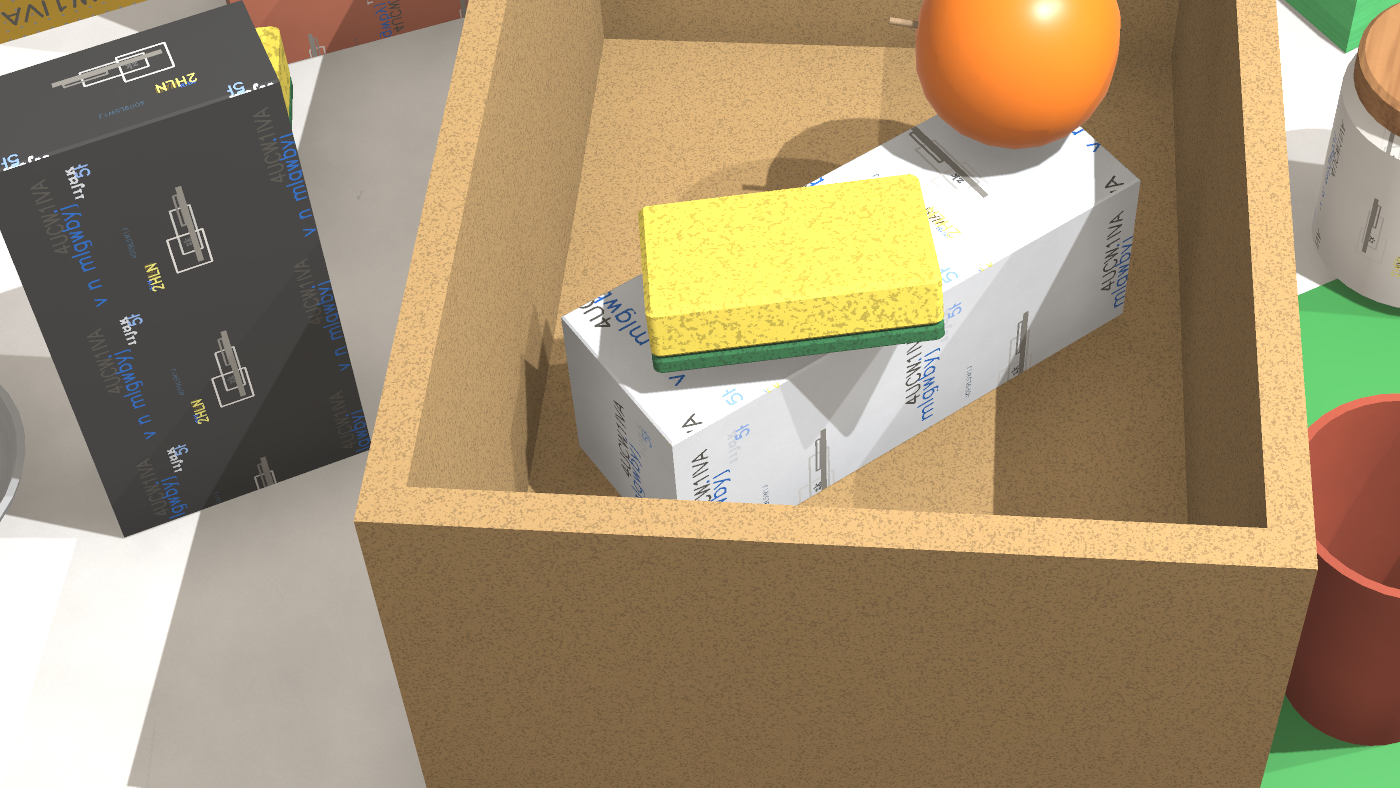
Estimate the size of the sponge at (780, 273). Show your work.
Real size: about 9.5 cm
Edge pixels: (644, 290), (936, 255)
Size in the image = sqrt((936 - 644)^2 + (290 - 255)^2) = 294 px
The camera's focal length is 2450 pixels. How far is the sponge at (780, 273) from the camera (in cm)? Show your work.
Depth = focal length * real size / size in the image = 2450 * 9.5 / 294 = 79.2 cm
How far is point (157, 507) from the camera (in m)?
0.879
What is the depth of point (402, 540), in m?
0.679
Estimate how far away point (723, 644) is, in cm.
70.6
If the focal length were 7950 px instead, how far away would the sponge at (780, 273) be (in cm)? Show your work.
Depth = focal length * real size / size in the image = 7950 * 9.5 / 294 = 256.9 cm
